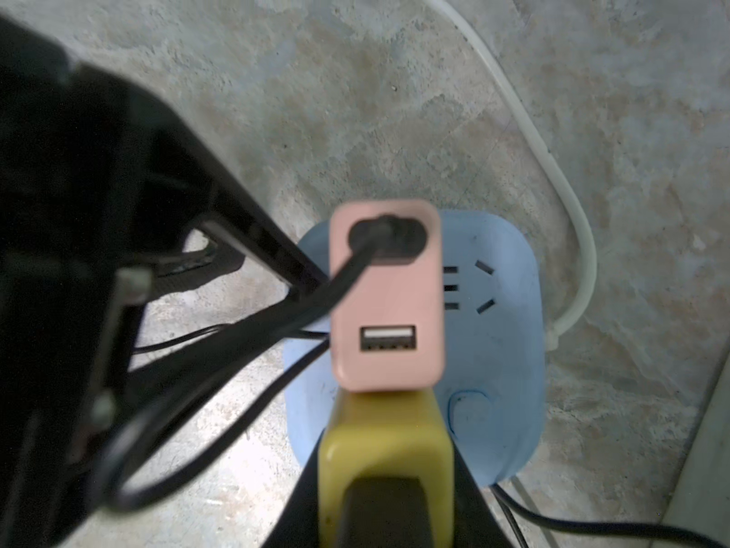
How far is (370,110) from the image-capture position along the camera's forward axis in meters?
0.141

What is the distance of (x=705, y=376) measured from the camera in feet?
0.458

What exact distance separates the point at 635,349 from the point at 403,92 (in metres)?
0.157

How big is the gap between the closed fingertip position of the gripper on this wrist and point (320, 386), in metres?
0.027

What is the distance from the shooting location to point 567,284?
14.0 centimetres

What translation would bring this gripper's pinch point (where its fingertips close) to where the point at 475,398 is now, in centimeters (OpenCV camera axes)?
(3.4, -0.9, 1.2)

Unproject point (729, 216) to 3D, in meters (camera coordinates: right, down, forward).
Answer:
(0.179, -0.026, 0.142)

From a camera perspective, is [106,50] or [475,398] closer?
[475,398]

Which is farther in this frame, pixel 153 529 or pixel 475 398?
pixel 153 529

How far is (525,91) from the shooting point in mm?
142

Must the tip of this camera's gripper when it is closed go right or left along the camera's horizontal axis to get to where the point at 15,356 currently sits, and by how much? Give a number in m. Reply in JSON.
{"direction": "left", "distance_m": 0.042}

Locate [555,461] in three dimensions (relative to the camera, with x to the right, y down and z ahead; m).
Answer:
(0.088, 0.080, 0.138)

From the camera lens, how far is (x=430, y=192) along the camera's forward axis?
0.458ft

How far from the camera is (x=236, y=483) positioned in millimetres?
136

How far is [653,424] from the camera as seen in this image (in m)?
0.139

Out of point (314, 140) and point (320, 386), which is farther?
point (314, 140)

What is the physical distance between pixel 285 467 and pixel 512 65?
0.660 feet

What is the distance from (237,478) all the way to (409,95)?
17.6 centimetres

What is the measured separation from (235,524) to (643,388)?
0.633 feet

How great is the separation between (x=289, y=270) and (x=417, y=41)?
12.3 centimetres

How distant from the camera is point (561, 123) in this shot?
0.465 ft

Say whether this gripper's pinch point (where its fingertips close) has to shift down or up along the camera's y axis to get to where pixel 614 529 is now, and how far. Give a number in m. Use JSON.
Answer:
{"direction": "down", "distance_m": 0.060}

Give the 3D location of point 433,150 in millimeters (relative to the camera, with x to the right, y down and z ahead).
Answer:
(32, -53, 141)

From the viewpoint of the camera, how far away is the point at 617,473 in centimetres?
13.8

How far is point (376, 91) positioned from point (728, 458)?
20.9 cm
